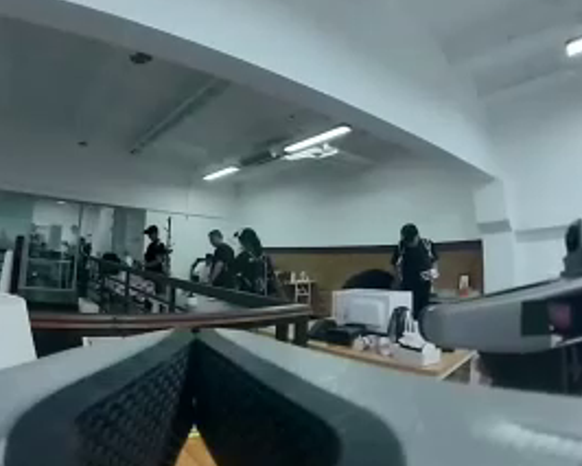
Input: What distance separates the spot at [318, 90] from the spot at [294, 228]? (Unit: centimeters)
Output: About 450.0 centimeters apart.
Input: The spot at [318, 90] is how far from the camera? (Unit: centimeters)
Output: The camera is 181.1 centimeters from the spot at [318, 90].
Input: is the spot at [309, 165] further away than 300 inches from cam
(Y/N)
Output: N.
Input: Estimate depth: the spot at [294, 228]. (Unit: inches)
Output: About 246.1 inches.
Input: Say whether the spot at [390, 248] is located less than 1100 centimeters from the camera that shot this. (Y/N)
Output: Y.
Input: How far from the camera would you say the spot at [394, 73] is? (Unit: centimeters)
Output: Estimated at 253.3 centimeters.
